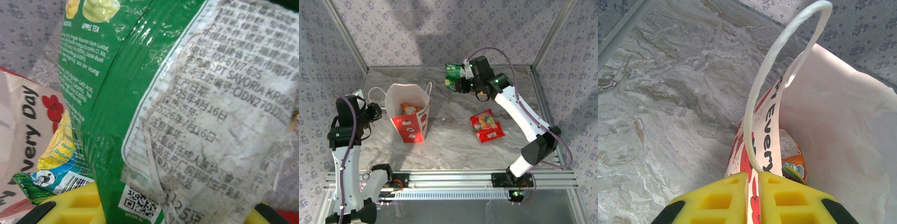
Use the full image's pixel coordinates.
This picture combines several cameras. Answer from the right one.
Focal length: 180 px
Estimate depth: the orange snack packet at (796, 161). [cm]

approx. 28.5 cm

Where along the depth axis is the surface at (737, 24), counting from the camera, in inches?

approx. 20.6 in

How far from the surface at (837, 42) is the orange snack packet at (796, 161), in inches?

approx. 20.1 in

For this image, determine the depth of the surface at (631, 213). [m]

approx. 0.291 m

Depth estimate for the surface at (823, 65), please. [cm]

approx. 20.3 cm

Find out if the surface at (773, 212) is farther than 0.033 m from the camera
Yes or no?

yes

